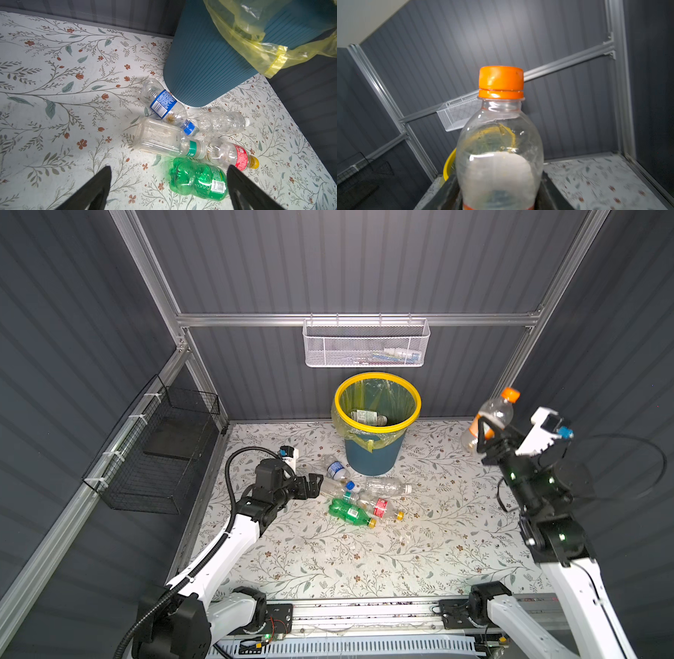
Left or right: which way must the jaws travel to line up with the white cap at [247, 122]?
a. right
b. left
a
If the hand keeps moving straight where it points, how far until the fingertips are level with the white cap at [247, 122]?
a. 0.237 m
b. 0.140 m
a
